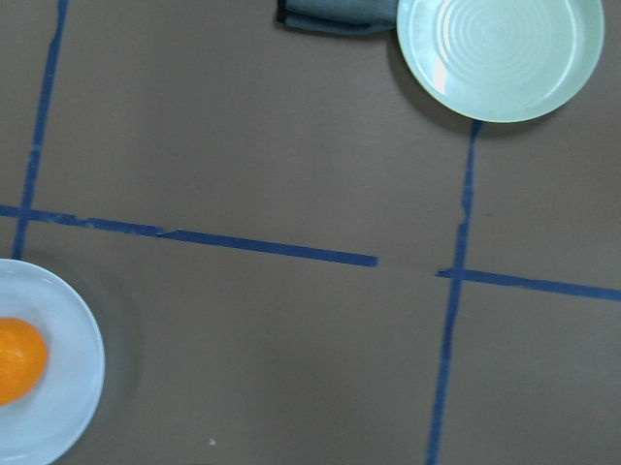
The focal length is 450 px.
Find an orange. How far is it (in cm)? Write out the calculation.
Position in the image: (15, 361)
Edges: (23, 321), (23, 396)
Size in pixels = 396 - 321 = 75 px
True size ~ 6.3 cm
Depth = focal length * true size / size in pixels = 450 * 6.3 / 75 = 37.8 cm
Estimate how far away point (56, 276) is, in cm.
38.6
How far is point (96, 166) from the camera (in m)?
0.411
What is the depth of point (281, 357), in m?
0.401
